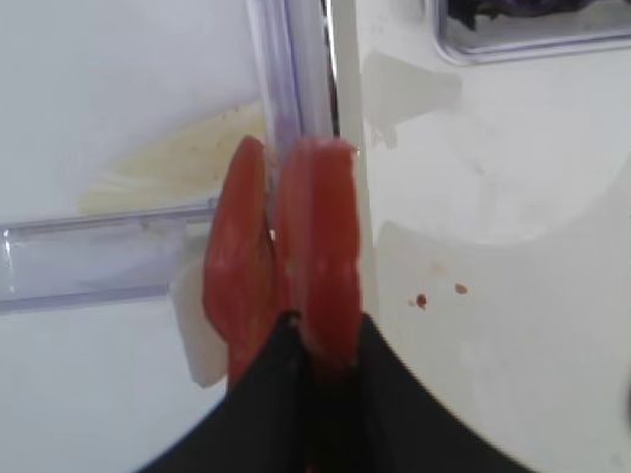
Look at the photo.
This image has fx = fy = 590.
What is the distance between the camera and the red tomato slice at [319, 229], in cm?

approximately 9cm

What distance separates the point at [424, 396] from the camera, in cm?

approximately 8cm

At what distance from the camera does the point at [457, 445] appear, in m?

approximately 0.07m

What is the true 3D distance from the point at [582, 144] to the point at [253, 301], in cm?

approximately 12cm

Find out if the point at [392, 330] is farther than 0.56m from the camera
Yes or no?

no

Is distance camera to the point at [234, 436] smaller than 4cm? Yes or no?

no

